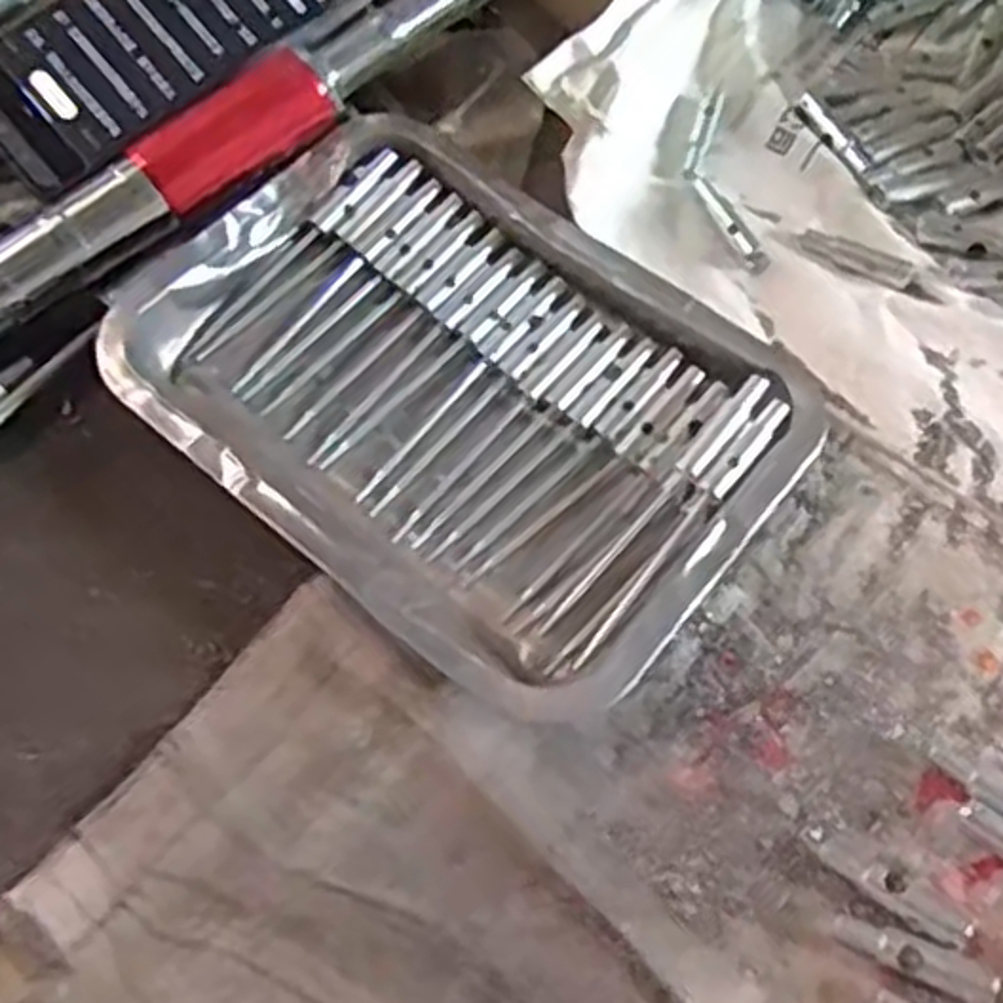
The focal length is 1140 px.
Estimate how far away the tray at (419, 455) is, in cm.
45.8
